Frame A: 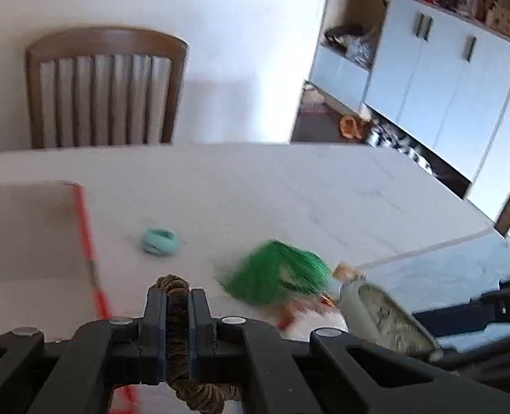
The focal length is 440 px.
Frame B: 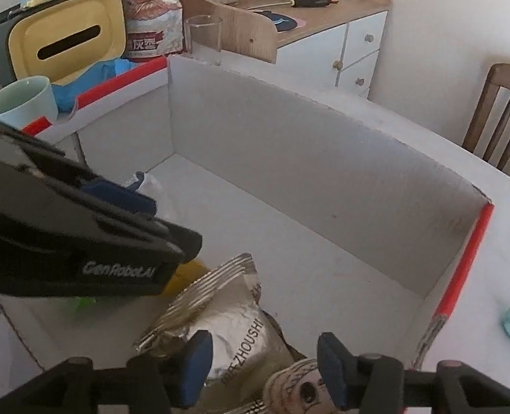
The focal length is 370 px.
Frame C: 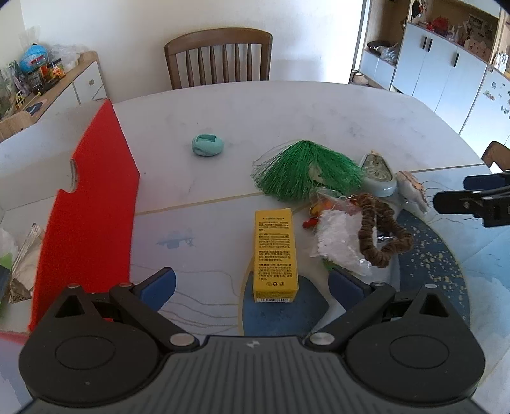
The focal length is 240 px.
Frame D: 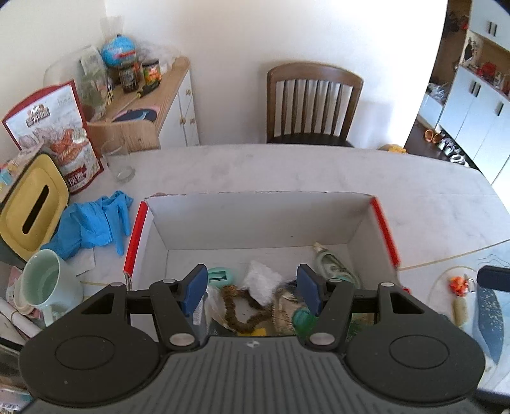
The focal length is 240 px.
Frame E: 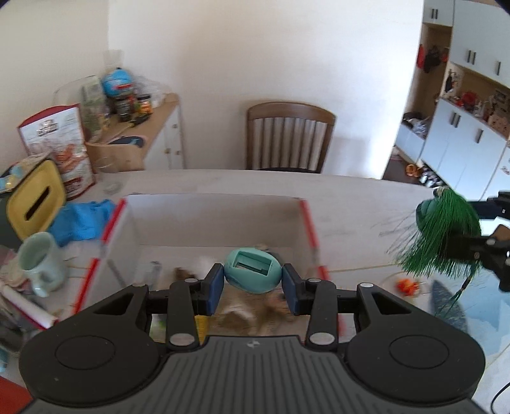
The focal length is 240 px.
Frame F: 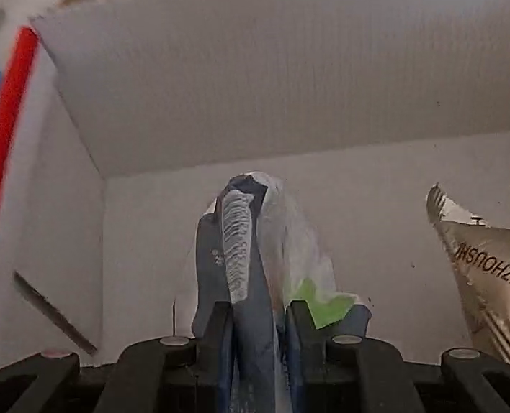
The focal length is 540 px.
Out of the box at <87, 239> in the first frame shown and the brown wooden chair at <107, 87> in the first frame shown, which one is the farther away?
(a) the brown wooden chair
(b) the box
(a) the brown wooden chair
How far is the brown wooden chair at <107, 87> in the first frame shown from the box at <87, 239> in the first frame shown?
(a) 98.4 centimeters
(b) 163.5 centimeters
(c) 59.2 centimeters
(a) 98.4 centimeters
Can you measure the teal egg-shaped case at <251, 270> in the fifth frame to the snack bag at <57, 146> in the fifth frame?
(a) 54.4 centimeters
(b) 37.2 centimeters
(a) 54.4 centimeters
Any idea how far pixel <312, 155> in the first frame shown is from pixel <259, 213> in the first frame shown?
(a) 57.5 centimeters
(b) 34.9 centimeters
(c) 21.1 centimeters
(c) 21.1 centimeters
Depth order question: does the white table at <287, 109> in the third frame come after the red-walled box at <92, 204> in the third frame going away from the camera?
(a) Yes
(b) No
(a) Yes
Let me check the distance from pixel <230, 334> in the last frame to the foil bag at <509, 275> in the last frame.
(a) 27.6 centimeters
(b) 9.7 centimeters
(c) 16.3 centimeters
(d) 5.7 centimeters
(b) 9.7 centimeters
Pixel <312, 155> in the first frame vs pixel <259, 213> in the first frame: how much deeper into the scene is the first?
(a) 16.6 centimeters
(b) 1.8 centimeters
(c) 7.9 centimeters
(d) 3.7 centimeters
(a) 16.6 centimeters
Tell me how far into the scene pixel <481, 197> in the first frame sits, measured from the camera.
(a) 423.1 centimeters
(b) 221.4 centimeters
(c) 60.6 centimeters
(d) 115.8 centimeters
(b) 221.4 centimeters
